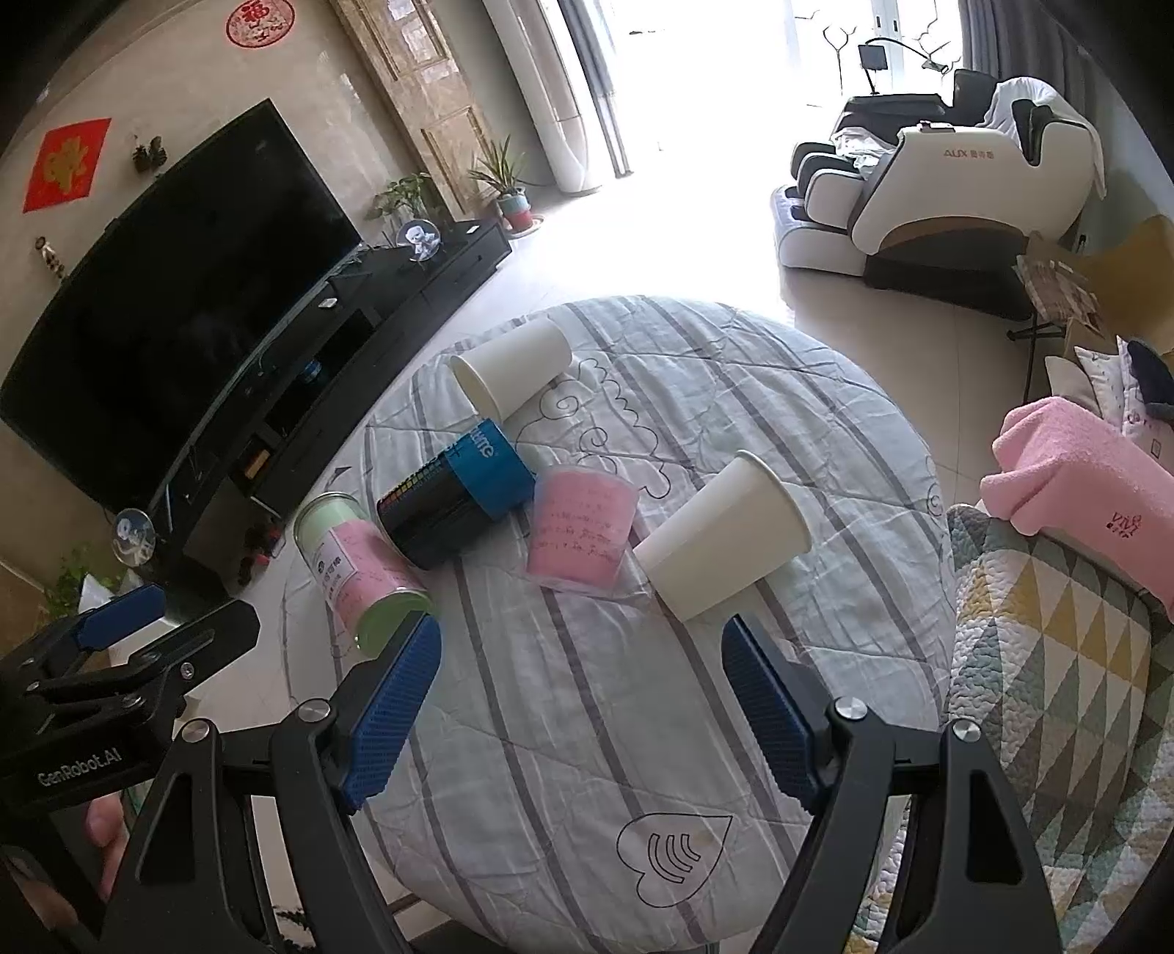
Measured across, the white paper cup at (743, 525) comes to 5.9 centimeters.
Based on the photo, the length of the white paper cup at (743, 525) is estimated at 8.7 centimeters.
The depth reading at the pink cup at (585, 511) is 26.1 centimeters.
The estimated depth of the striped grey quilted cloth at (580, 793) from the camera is 22.7 centimeters.
